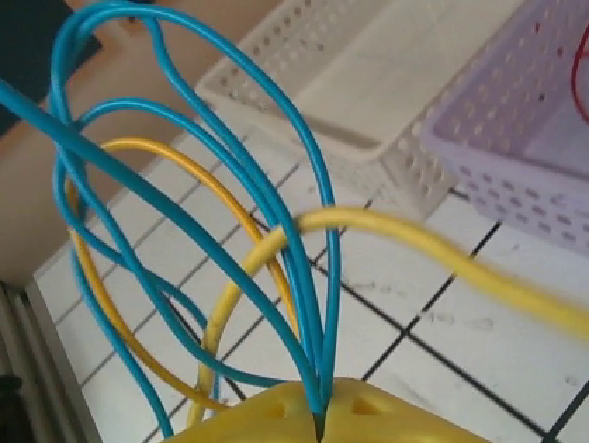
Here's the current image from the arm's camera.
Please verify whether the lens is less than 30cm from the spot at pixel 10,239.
no
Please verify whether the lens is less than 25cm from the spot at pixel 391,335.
no
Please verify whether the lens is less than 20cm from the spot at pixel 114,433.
no
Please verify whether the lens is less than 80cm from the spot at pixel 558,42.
yes
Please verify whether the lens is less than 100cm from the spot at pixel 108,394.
yes
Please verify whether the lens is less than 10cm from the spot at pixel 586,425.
no
